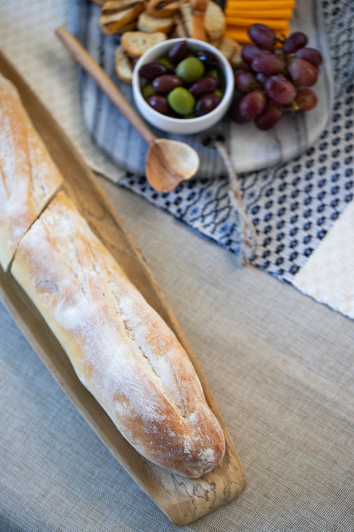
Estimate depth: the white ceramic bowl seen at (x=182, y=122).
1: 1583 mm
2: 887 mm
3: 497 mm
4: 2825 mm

3

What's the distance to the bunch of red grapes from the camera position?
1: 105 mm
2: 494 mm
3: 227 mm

2

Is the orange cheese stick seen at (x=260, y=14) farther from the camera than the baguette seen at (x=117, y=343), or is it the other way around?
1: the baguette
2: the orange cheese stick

2

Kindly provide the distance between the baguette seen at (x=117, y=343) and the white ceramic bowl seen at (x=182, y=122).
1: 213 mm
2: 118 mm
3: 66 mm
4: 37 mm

1

